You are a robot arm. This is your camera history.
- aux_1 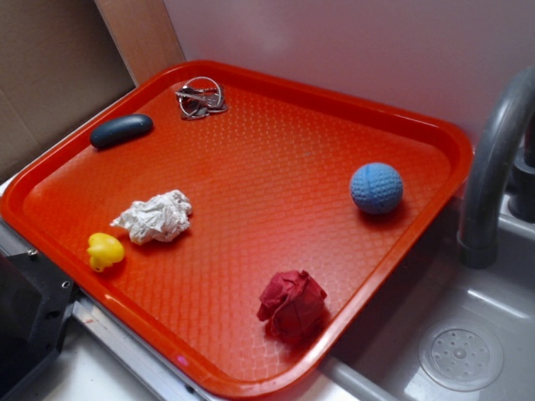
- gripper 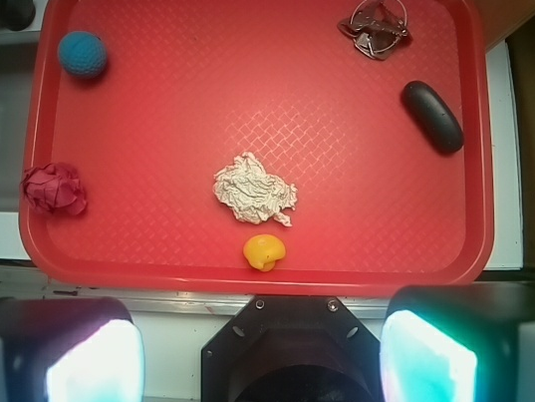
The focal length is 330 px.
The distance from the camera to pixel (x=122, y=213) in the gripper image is 11.4 in.
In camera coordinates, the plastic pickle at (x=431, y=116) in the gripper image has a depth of 11.0 in.
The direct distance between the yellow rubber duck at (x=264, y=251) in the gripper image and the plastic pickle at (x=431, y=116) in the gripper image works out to 7.2 in.
